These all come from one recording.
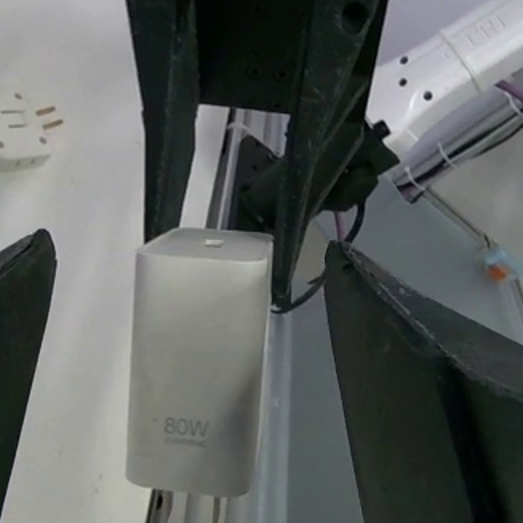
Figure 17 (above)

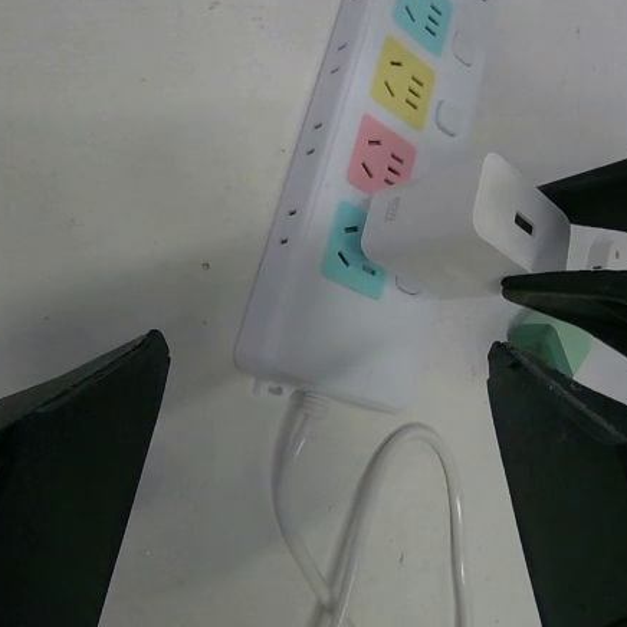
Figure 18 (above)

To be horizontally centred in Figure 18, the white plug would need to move left.
